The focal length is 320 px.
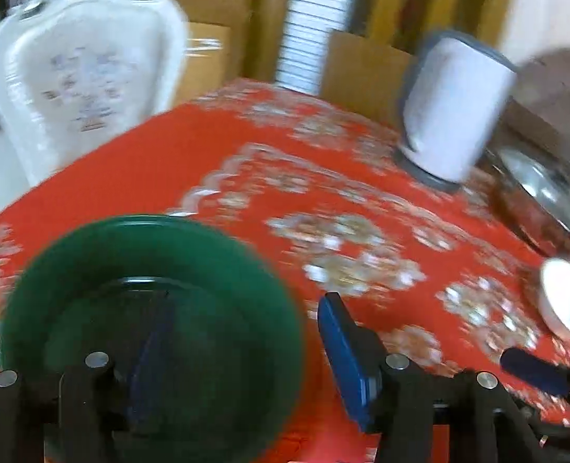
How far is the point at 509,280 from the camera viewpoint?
0.36 m

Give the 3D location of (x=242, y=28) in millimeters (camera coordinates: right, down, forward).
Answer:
(-118, -654, 888)

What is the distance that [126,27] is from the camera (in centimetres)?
54.5

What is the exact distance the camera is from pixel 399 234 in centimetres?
37.4

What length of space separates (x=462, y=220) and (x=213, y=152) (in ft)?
1.23

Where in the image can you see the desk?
(333, 194)

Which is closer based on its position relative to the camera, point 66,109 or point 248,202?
point 248,202

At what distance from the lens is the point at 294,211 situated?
36.1 cm

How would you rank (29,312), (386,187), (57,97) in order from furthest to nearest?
(57,97) > (386,187) > (29,312)

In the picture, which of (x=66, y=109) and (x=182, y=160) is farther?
(x=66, y=109)

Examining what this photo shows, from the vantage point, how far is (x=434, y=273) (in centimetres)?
33.7

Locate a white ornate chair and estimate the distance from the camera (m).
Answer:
(82, 79), 0.547 m

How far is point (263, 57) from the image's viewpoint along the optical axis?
1.00 meters

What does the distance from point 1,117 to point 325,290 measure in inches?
27.62

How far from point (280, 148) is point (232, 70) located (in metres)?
0.70

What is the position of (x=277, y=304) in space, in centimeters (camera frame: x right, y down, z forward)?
(-0.4, 4.5, 19.6)

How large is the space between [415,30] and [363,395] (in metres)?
1.08

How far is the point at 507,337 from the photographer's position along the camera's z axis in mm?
290

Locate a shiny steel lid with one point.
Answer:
(542, 189)

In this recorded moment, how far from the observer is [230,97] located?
573mm

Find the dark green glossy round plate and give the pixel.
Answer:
[223, 350]
